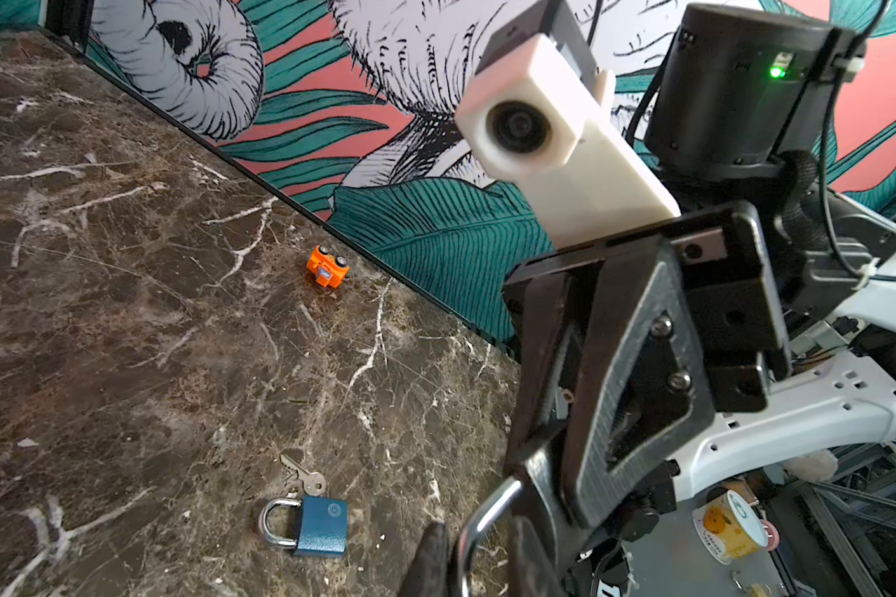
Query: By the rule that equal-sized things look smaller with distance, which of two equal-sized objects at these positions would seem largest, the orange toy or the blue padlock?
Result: the blue padlock
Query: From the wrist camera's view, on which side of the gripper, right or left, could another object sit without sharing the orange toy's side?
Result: right
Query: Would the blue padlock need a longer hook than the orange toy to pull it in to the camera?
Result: no
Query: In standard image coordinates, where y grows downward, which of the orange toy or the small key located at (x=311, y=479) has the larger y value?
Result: the small key
